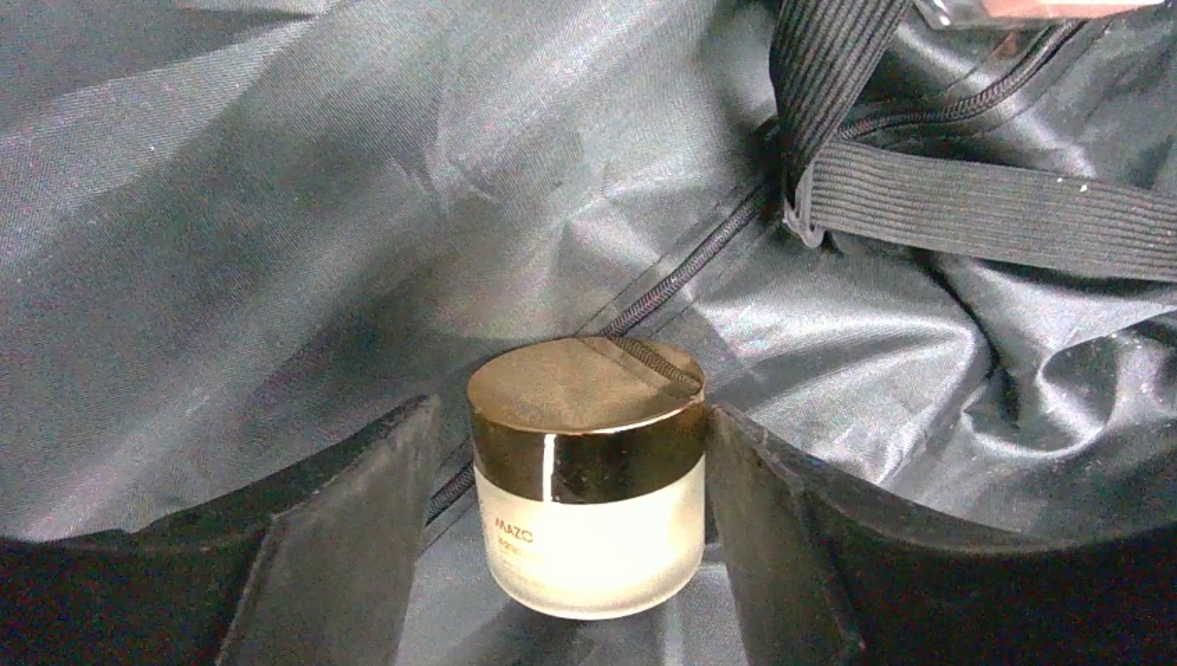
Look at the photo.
Q: If the photo were rotated 180 degrees, which side of the luggage would the gold-lidded jar be on, right or left? Answer in JSON.
A: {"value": "left"}
Q: If we keep only the pixel columns to the right of the luggage's center, is the gold-lidded jar's center kept? Answer in JSON.
A: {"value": "yes"}
Q: Which of the gold-lidded jar or the luggage survives longer if the picture is cropped upward from its bottom? Answer in JSON.
A: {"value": "the luggage"}
